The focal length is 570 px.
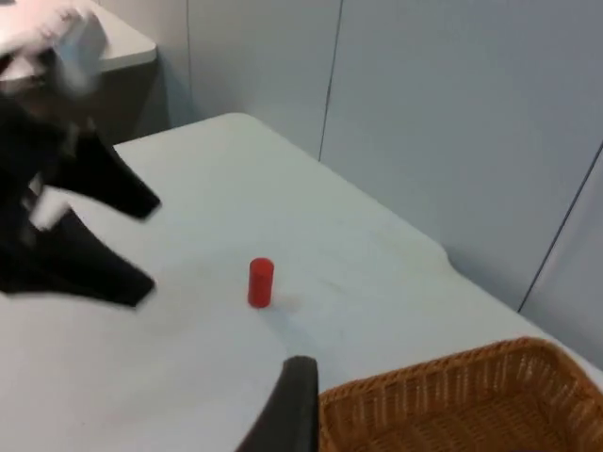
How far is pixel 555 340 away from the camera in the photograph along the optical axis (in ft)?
2.42

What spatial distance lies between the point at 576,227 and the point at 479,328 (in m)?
0.17

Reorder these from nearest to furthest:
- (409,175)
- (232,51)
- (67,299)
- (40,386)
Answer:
(40,386) → (67,299) → (409,175) → (232,51)

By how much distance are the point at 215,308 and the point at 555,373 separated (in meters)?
0.39

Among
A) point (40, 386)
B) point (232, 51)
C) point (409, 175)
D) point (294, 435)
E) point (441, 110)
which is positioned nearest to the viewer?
point (294, 435)

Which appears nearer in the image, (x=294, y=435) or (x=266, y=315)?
(x=294, y=435)

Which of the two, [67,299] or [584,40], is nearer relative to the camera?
[584,40]

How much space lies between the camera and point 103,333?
2.137 ft

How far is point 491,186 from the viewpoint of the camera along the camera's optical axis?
29.55 inches

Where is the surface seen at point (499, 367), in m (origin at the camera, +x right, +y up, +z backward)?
(0.214, -0.135, -0.620)

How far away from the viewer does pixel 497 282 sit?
804mm

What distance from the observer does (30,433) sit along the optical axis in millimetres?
550

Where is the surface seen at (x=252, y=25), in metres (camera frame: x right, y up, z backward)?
(-0.085, 0.382, -1.018)

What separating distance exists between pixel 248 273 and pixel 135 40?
84.8cm

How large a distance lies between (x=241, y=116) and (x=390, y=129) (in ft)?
1.16

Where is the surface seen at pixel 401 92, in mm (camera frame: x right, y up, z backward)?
(142, 210, -806)

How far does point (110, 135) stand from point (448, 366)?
45.43 inches

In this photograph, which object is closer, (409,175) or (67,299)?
(67,299)

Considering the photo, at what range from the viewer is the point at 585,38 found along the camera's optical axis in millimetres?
591

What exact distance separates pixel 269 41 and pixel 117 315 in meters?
0.56

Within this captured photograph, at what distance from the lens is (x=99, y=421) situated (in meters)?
0.57

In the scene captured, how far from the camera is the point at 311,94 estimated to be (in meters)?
0.96

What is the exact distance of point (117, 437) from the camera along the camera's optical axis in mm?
556
